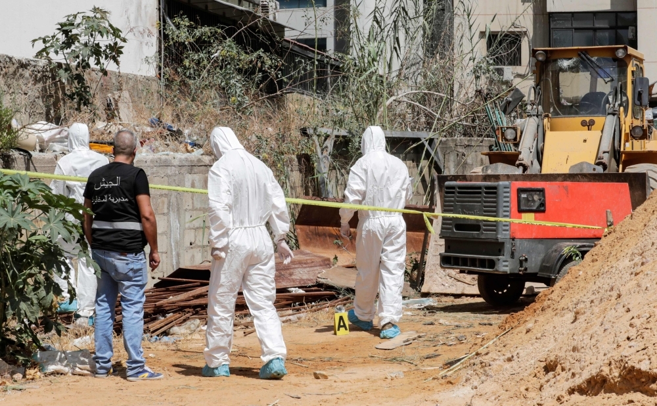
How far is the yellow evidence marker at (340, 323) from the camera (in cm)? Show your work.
Edge pixels: (341, 312), (341, 335)
Physical span across the line of sight ≈ 21.8 cm
Span in pixels = 335 - 312 = 23 px
Focal length ≈ 1510 px
Distance = focal length * physical span / span in pixels = 1510 * 21.8 / 23 = 1431.2 cm
